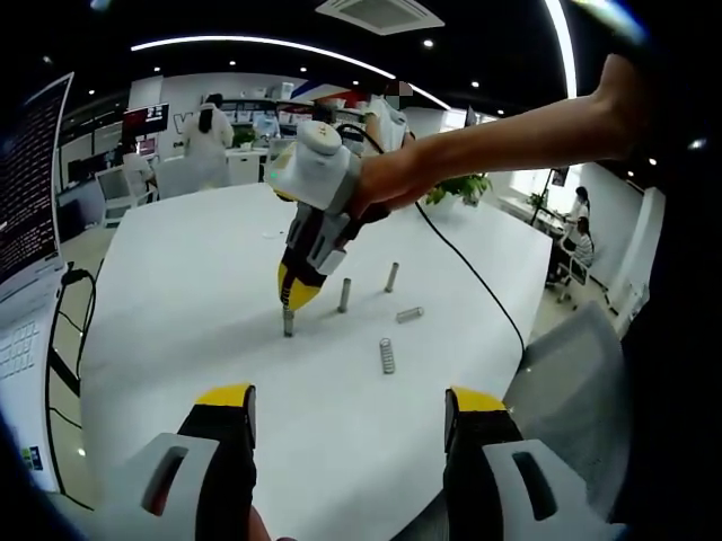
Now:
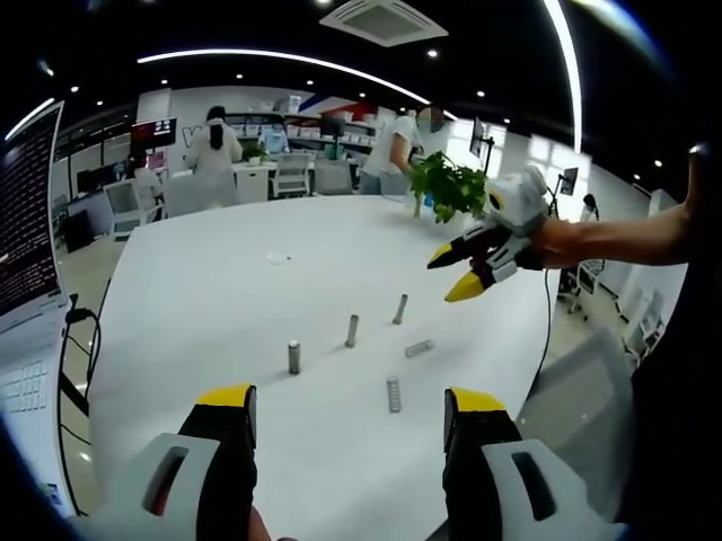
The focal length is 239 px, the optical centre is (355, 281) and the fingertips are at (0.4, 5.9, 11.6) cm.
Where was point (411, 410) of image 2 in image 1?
[405, 374]
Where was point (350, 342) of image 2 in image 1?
[342, 307]
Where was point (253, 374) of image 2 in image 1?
[247, 342]
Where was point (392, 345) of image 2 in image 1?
[383, 311]
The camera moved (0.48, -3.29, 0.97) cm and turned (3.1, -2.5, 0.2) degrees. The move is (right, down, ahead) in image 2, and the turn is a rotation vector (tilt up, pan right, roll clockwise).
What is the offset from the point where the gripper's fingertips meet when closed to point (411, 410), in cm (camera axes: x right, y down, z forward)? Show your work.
Match in image 1: (405, 374)
Lens distortion: too large to triangulate
Depth ≈ 27.2 cm
Right of the camera ≈ 7.3 cm
Down from the camera ≈ 16.8 cm
From the fingertips = (right, down, depth) − fingertips = (7.3, 16.8, 27.2) − (0.4, 5.9, 11.6) = (6.9, 10.9, 15.6) cm
Would the fingertips close on that exact spot? no
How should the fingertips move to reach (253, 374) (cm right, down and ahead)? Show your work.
Match in image 1: (247, 342)
Lens distortion: too large to triangulate
Depth ≈ 28.6 cm
Right of the camera ≈ -13.9 cm
Down from the camera ≈ 12.7 cm
From the fingertips = (right, down, depth) − fingertips = (-13.9, 12.7, 28.6) − (0.4, 5.9, 11.6) = (-14.3, 6.8, 17.0) cm
Would the fingertips close on that exact spot? no
